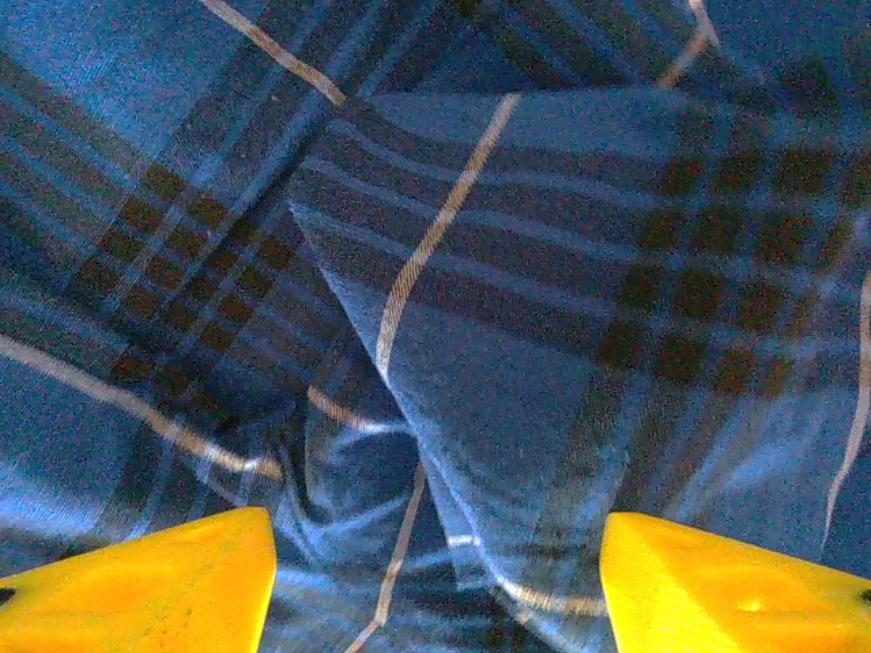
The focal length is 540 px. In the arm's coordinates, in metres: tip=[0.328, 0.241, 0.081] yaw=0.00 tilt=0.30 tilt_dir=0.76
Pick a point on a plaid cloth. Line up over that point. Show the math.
Plaid cloth: at (413, 278)
Spot straight below the gripper: (399, 431)
Offset right in the image ≈ -0.001 m
Offset up in the image ≈ 0.043 m
Image right, in the arm's axes = (cos(yaw), sin(yaw)) = (cos(0.00), sin(0.00)) = (1.000, 0.000)
Image up, in the arm's axes = (-sin(yaw), cos(yaw)) = (0.000, 1.000)
Move = offset right × image right + offset up × image up = -0.001 × (1.000, 0.000) + 0.043 × (0.000, 1.000) = (-0.001, 0.043) m
New position = tip + move = (0.328, 0.241) + (-0.001, 0.043) = (0.327, 0.284) m
Length of the move = √((-0.001)² + 0.043²) = 0.043 m
Lined up before moving (within 0.02 m)? 0.043 ≥ 0.02, so no
